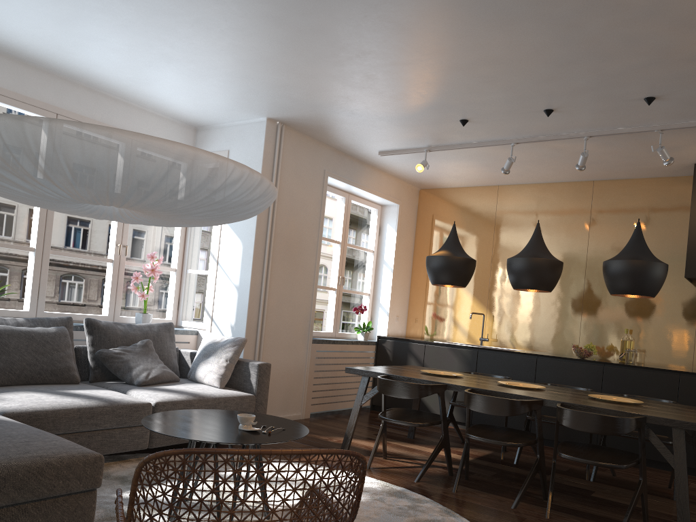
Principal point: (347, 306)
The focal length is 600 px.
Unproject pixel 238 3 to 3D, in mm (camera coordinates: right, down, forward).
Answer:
(-617, -1711, 3401)

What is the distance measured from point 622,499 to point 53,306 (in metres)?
51.6

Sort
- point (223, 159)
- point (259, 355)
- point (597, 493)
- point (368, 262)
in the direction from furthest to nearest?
point (368, 262) > point (259, 355) > point (597, 493) > point (223, 159)

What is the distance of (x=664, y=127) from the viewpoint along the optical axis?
182 inches

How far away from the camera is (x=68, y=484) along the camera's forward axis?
2.44 m

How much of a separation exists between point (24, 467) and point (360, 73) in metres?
3.24

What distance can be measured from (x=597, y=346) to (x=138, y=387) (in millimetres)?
4600

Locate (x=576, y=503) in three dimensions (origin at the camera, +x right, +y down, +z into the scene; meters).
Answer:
(1.51, 1.30, 3.97)

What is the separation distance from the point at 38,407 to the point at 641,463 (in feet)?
11.4

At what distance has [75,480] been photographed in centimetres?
246

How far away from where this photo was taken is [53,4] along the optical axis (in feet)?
11.9

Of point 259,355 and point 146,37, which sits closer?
point 146,37

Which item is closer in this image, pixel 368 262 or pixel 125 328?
pixel 125 328

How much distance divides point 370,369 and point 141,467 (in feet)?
10.9

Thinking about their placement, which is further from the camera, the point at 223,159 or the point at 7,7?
the point at 7,7

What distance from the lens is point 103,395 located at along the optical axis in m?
3.84

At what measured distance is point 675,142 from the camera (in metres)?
5.01

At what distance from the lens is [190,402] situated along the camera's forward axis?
4.18m

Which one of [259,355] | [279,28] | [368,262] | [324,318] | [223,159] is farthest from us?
[324,318]

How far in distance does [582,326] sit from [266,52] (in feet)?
14.2

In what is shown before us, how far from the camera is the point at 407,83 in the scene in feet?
14.2

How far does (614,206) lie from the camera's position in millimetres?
6326

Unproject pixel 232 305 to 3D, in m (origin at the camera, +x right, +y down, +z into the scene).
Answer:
(-1.05, -0.01, 5.49)
